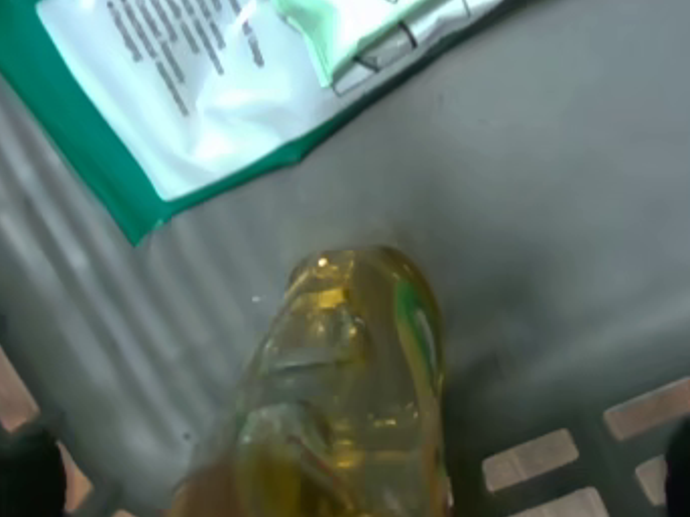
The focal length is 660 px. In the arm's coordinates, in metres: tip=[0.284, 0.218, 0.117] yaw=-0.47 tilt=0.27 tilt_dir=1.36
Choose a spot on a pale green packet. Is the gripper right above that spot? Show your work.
Pale green packet: at (346, 3)
Where the gripper would land: (386, 278)
Offset right in the picture ≈ -0.009 m
Offset up in the picture ≈ 0.072 m
Picture right, in the arm's axes = (cos(yaw), sin(yaw)) = (cos(-0.47), sin(-0.47)) = (0.892, -0.453)
Picture up, in the arm's axes = (-sin(yaw), cos(yaw)) = (0.453, 0.892)
Move = offset right * picture right + offset up * picture up = -0.009 * (0.892, -0.453) + 0.072 * (0.453, 0.892) = (0.025, 0.068) m
Goal = tip + move = (0.284, 0.218) + (0.025, 0.068) = (0.309, 0.286) m
Distance to move = sqrt(0.025^2 + 0.068^2) = 0.072 m
Lined up (within 0.02 m)? 0.072 >= 0.02, so no
